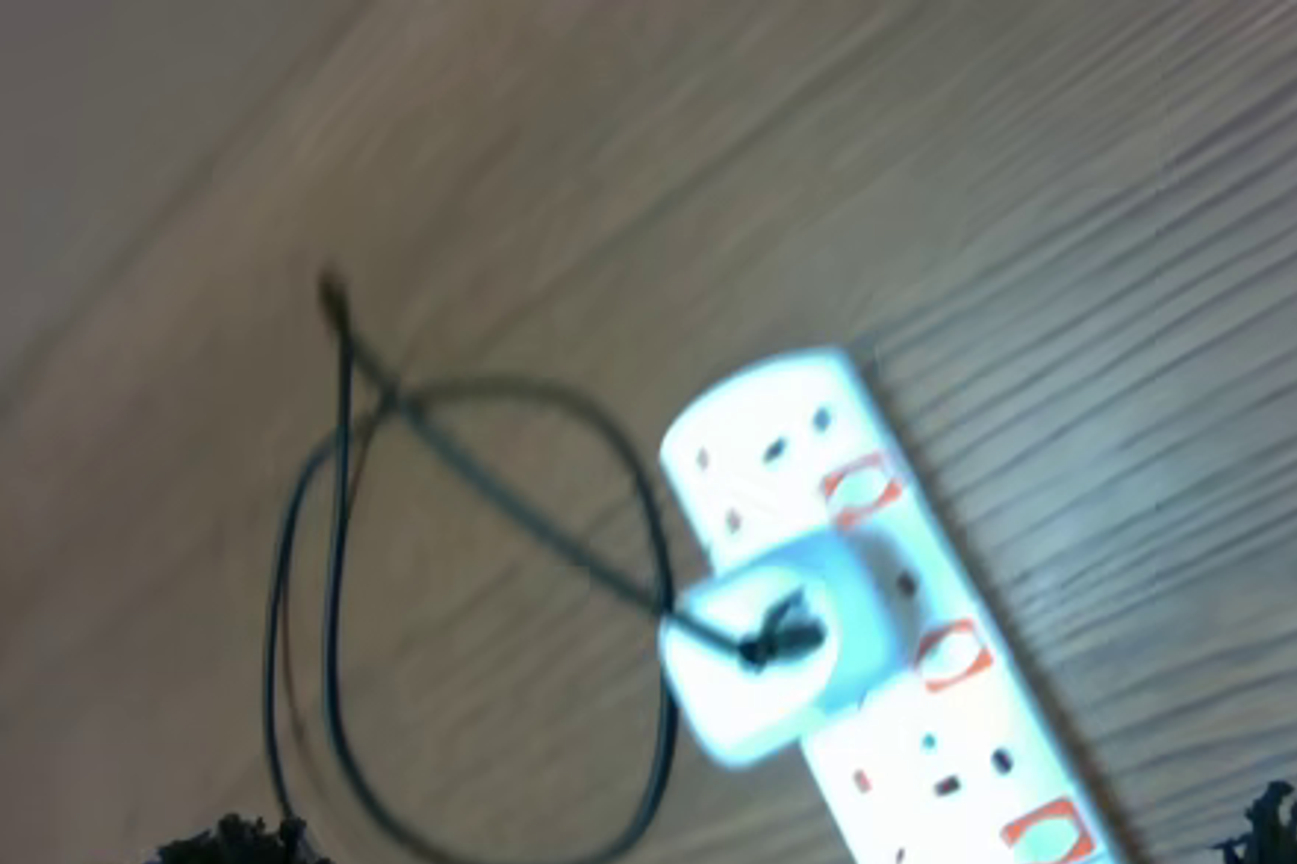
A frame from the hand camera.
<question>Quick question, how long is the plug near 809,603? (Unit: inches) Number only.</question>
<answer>2.6</answer>
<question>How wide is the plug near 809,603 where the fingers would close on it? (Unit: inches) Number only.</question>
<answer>1.8</answer>
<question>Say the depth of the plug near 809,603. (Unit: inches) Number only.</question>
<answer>9.7</answer>
